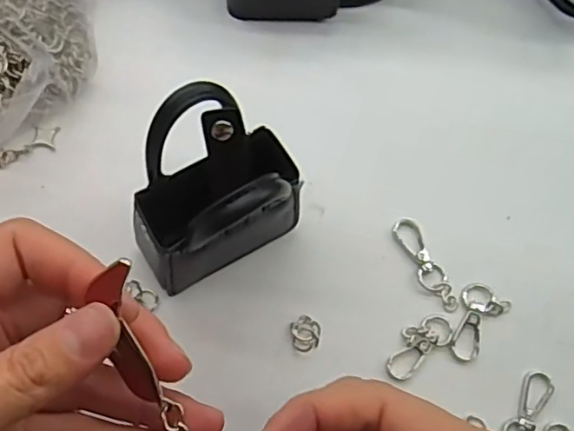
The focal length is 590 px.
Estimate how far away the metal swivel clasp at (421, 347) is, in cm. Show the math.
Endpoints: (385, 372), (447, 319)
Actual span ~ 3.9 cm
Span in pixels = sqrt((447 - 385)**2 + (372 - 319)**2) = 82 px
Depth = focal length * actual span / span in pixels = 590 * 3.9 / 82 = 28.1 cm
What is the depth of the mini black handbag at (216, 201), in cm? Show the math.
Endpoints: (172, 93), (258, 249)
Actual span ~ 7.8 cm
Span in pixels = sqrt((258 - 172)**2 + (249 - 93)**2) = 178 px
Depth = focal length * actual span / span in pixels = 590 * 7.8 / 178 = 25.9 cm
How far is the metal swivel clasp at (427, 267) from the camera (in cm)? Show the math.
Endpoints: (398, 220), (450, 312)
Actual span ~ 5.4 cm
Span in pixels = sqrt((450 - 398)**2 + (312 - 220)**2) = 106 px
Depth = focal length * actual span / span in pixels = 590 * 5.4 / 106 = 30.1 cm
